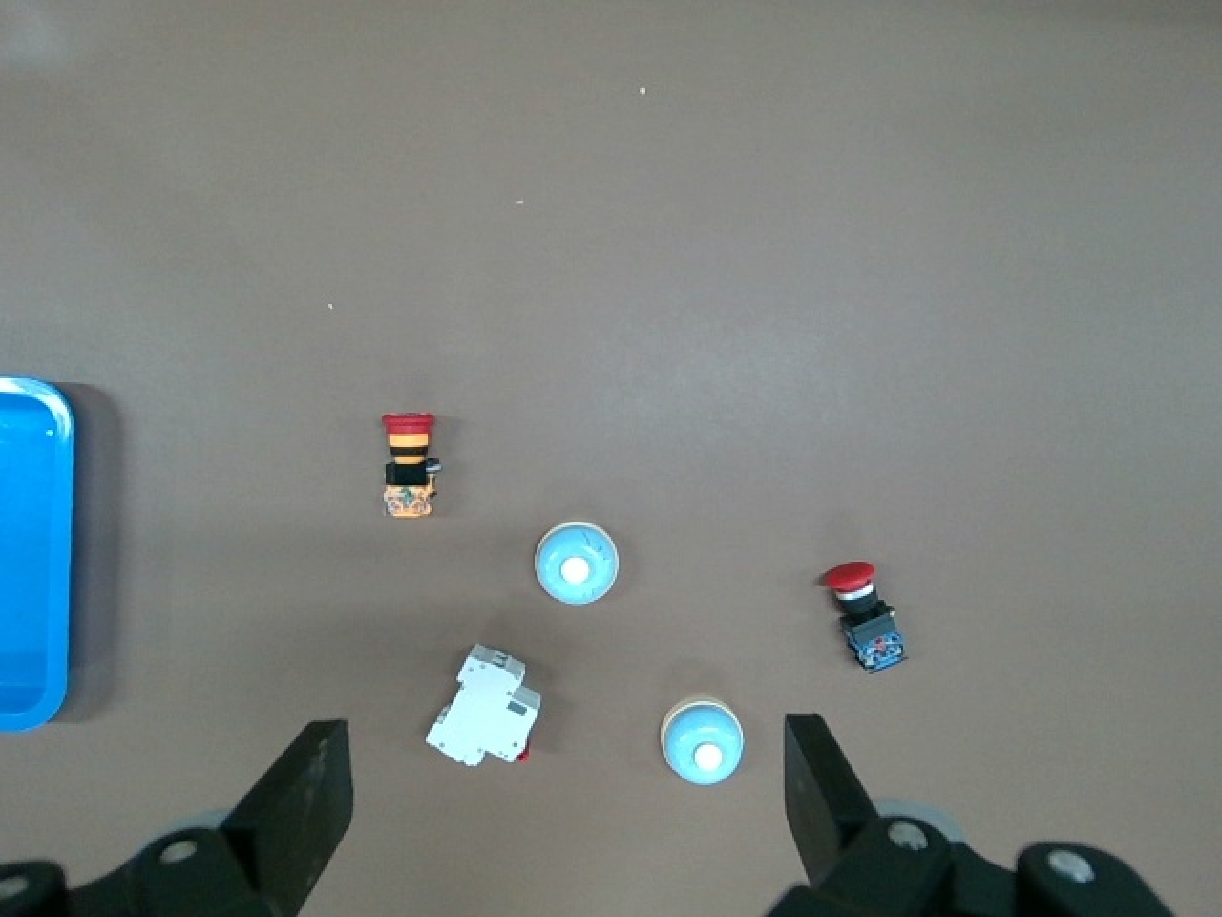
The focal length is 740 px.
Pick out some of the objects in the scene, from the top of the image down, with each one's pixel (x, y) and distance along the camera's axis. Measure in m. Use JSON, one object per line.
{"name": "red emergency stop button", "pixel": [398, 423], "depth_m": 0.541}
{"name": "blue plastic tray", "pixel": [37, 425], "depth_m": 0.567}
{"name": "red emergency stop button", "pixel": [846, 577], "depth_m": 0.558}
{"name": "white circuit breaker", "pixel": [491, 711], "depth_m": 0.546}

